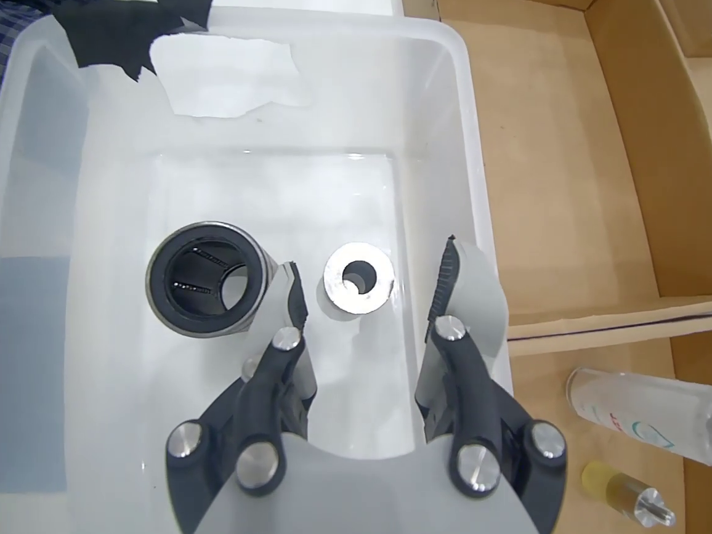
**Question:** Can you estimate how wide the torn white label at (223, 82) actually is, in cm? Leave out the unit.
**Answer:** 7.0

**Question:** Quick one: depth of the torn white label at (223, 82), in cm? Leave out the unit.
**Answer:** 14.9

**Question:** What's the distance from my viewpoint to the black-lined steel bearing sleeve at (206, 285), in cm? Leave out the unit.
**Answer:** 16.3

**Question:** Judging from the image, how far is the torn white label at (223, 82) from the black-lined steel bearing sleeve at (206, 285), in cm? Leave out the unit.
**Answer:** 10.9

